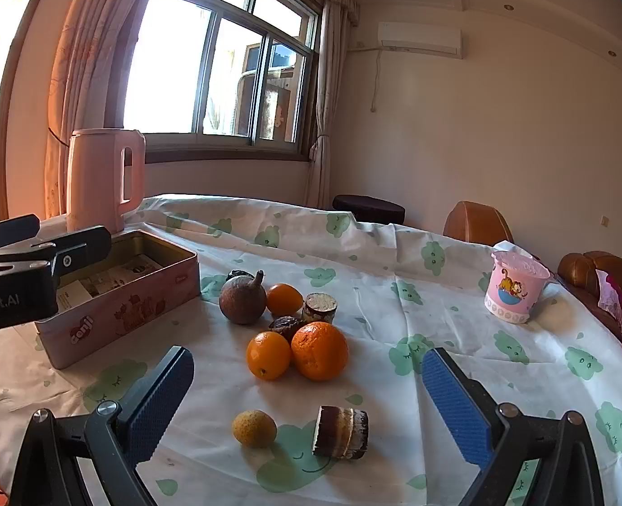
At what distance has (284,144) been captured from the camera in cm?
216.9

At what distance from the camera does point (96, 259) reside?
0.367ft

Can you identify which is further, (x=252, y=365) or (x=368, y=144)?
(x=368, y=144)

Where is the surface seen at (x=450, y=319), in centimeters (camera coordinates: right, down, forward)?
(18.0, 8.2, 31.6)

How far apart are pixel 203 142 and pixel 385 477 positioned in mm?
1722

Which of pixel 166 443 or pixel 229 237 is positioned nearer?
pixel 166 443

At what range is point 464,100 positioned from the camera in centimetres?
189.4

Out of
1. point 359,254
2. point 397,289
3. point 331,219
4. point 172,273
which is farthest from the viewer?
point 331,219

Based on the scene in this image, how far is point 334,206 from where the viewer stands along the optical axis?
2204 mm

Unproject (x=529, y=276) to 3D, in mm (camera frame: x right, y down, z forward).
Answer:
(301, 27, 293)

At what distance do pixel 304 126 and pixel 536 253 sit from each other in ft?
7.769

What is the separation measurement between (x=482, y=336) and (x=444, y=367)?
263mm

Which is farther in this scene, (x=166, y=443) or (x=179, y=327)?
(x=179, y=327)

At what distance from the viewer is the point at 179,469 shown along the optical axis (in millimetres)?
110

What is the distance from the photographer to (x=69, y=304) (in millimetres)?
226

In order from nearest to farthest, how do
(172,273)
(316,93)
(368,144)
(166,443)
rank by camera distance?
(166,443) < (172,273) < (316,93) < (368,144)

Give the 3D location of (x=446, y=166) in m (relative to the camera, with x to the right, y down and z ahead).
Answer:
(1.181, -0.767, 2.135)

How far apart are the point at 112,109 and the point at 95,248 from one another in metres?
1.265

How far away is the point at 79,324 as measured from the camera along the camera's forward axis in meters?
0.165

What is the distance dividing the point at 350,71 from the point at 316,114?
69.0 centimetres

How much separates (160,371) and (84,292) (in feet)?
0.935

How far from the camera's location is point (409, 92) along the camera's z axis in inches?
83.35

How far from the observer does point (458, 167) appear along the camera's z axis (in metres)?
2.087
